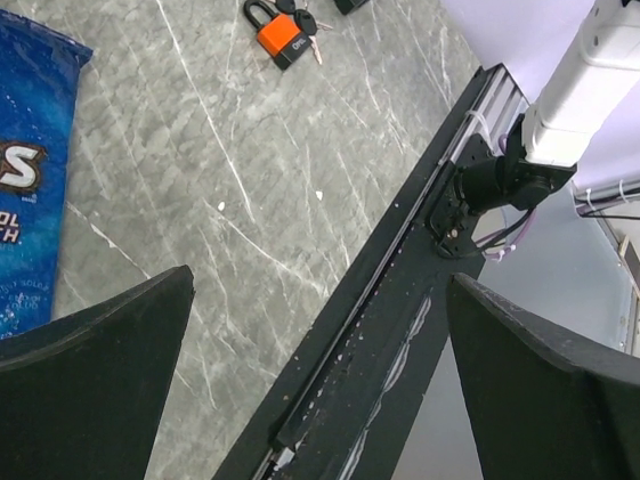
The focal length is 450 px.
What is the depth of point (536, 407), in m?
0.081
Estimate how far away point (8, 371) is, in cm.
6.7
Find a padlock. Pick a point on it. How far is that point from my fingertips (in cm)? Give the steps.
Where the fingertips would meet: at (318, 280), depth ≈ 14.9 cm
Padlock: at (281, 37), depth ≈ 43.4 cm
Forward = object depth - fingertip depth = 43.4 - 14.9 = 28.5 cm
Right of the fingertips ≈ -4.8 cm
Down from the fingertips ≈ -20.4 cm
Distance = √(forward² + right² + down²) = √(28.5² + (-4.8)² + (-20.4)²) = 35.4 cm
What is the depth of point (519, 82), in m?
0.763
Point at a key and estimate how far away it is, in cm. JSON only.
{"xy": [283, 1], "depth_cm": 46.6}
